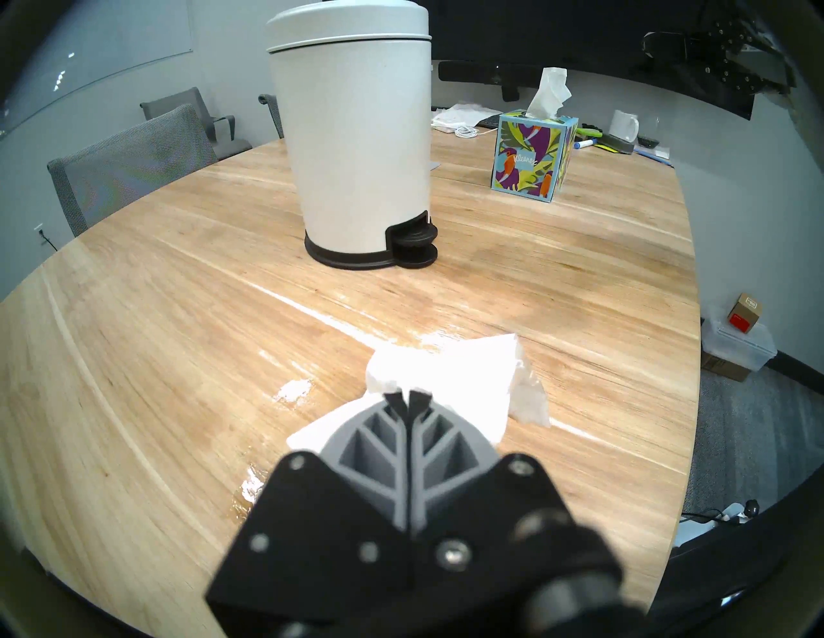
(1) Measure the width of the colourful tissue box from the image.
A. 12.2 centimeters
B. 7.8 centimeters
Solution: A
